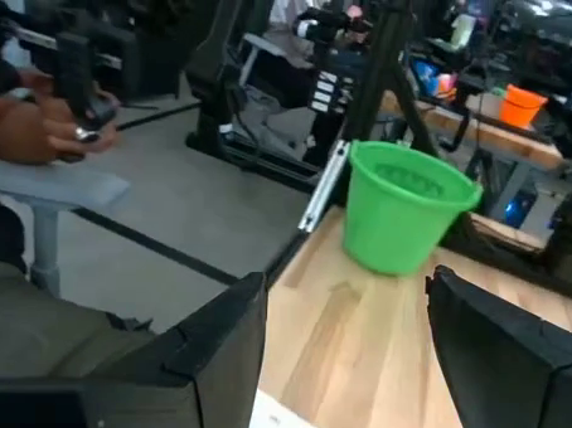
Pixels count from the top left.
1. Which side of the fingers is the green bowl at x=403, y=205 on, and how far over?
A) right by 3.4 inches B) left by 3.4 inches
A)
2. How much reach is still needed along the approach axis to get level with the green bowl at x=403, y=205?
A) 26.4 inches B) 13.3 inches C) 52.2 inches
B)
